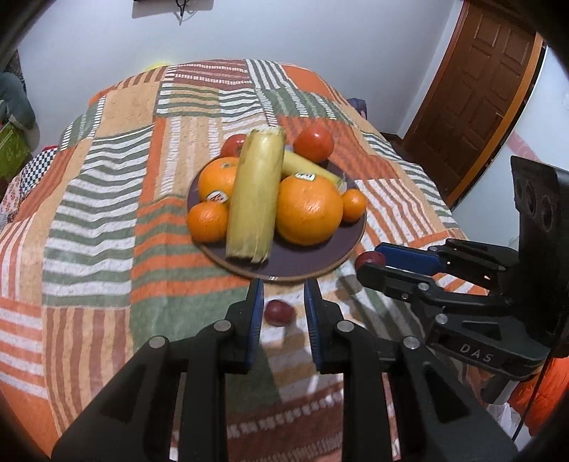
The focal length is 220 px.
In terms of the image's left and right, which way does the dark red grape go to reach the corn cob? Left.
Toward the corn cob in the image: is the dark plate @ (285, 265) moved up or down? Up.
Quick one: is the banana closer to the lens than the corn cob, or farther? Farther.
